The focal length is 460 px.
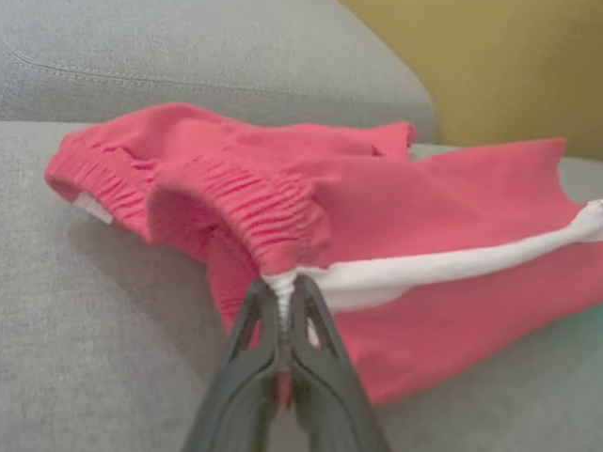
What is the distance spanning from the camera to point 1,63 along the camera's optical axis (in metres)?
0.408

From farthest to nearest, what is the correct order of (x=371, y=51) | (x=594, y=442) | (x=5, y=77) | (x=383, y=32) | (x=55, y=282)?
1. (x=383, y=32)
2. (x=371, y=51)
3. (x=5, y=77)
4. (x=594, y=442)
5. (x=55, y=282)

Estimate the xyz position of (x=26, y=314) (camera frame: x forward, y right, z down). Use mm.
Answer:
(169, -105, 34)

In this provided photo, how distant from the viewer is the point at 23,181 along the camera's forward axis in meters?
0.228

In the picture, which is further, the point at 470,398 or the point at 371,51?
the point at 371,51

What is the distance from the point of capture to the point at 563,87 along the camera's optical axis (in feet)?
1.972

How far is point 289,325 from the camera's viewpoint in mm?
88

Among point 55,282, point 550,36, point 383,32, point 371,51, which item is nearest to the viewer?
point 55,282

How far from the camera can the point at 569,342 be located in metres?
0.251

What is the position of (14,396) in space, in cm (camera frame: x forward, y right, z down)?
(14.4, -9.6, 5.7)

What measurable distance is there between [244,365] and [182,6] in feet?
1.762

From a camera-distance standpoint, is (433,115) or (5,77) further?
(433,115)

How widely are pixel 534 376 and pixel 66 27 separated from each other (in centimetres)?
47.7

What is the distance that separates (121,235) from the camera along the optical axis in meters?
0.215

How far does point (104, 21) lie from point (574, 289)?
46.3cm

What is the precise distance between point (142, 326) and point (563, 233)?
217 millimetres

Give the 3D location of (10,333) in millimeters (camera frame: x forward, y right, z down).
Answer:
(161, -107, 39)

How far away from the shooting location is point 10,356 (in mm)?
154

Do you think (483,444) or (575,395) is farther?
(575,395)

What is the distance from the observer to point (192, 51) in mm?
475

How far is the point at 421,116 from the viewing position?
0.630 m

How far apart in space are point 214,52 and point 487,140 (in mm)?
393

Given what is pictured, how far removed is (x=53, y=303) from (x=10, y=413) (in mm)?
47
